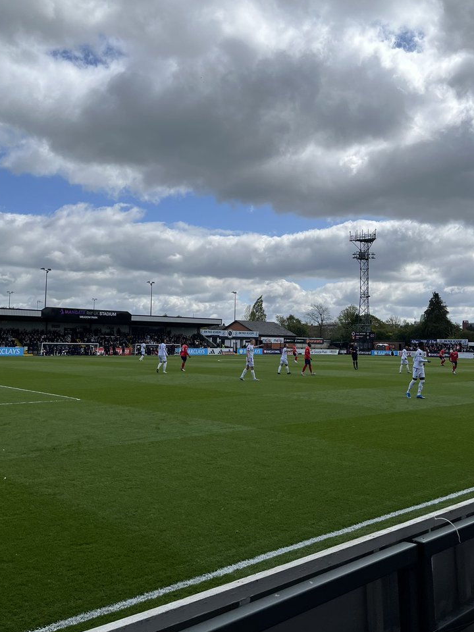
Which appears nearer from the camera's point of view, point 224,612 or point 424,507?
point 224,612

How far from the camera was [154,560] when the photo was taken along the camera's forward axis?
5.64 meters

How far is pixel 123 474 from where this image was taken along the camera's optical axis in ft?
29.4

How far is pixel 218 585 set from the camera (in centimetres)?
499

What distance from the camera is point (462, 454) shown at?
10658 mm

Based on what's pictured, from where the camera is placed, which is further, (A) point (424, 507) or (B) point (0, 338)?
(B) point (0, 338)

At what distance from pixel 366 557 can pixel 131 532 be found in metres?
3.92

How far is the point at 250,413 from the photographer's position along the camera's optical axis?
618 inches

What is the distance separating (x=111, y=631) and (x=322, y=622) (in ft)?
3.52

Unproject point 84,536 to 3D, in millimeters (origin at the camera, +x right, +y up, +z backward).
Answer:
(-1620, -2348, -6319)

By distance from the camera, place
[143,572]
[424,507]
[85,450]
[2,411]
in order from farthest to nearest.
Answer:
[2,411], [85,450], [424,507], [143,572]

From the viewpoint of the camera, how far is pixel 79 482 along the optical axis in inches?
335

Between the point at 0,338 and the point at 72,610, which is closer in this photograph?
the point at 72,610

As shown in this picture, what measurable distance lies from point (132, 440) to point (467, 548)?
351 inches

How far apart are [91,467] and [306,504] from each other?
3778 mm

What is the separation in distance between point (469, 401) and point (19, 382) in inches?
730

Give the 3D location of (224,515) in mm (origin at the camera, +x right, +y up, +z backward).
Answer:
(-150, -2383, -7029)

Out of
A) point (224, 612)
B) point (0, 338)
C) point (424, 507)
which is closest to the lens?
point (224, 612)

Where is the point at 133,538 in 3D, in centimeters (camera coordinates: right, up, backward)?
(-108, -235, -624)

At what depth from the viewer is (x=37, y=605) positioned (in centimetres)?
471

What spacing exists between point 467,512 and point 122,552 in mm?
3419

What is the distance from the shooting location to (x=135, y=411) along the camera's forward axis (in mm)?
16208

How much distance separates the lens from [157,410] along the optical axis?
1636 centimetres
